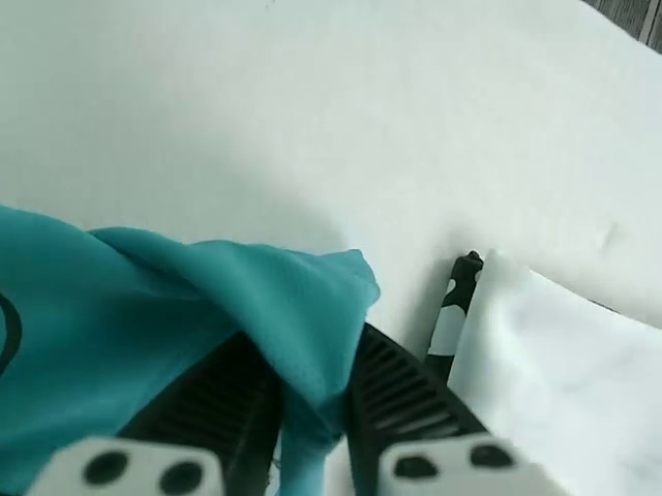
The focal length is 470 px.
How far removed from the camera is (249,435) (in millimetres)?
86

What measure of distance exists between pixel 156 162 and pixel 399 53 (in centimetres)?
11.9

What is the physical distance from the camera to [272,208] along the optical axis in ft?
0.649

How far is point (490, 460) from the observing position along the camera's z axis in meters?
0.074

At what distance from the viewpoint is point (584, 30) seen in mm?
238

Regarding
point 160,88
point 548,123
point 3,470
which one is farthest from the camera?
point 548,123

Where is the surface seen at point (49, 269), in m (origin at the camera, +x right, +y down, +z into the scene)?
(-0.098, 0.007, 0.158)

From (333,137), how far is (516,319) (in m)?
0.107

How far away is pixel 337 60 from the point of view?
0.210 m

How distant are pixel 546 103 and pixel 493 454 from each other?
0.658ft

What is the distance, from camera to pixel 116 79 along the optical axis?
190 mm

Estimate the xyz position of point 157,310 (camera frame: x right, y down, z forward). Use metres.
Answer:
(-0.064, 0.022, 0.165)

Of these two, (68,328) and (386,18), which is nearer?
(68,328)

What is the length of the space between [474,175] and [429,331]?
75 mm

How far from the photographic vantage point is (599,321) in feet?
0.612

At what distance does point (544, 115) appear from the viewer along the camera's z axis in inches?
9.00

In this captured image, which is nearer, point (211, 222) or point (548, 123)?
point (211, 222)

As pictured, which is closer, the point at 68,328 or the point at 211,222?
the point at 68,328

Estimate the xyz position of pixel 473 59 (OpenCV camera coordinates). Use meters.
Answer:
(0.064, -0.090, 0.224)

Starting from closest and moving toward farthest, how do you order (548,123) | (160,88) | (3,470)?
(3,470) < (160,88) < (548,123)

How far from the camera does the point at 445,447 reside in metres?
0.077

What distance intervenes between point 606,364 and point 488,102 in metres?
0.126

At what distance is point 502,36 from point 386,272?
0.130m
